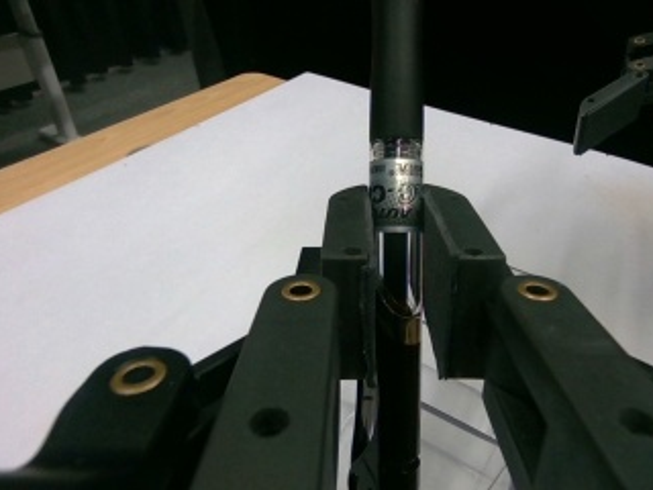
Q1. Estimate the real-world distance between the pen at (396, 123) and the spot at pixel (380, 372). Measure in inches. Format: JSON
A1. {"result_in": 2.0}

Q2. What's the distance to the spot at pixel (380, 372) from the camera position in inches? Format: JSON
A2. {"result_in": 3.5}

Q3. how far apart the spot at pixel (215, 60) and the spot at pixel (13, 107)
Measure in inches. Format: JSON
A3. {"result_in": 44.6}

Q4. Tell me the depth offset from the spot at pixel (194, 384) to the pen at (396, 123). Measure in inches. Format: JSON
A4. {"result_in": 1.0}

Q5. Estimate the distance between the camera and the spot at pixel (433, 203). Measure in inches. Format: JSON
A5. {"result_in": 3.6}

Q6. Which is closer to the camera if you compare the spot at pixel (154, 35) and the spot at pixel (13, 107)? Format: JSON
A6. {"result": "spot at pixel (13, 107)"}

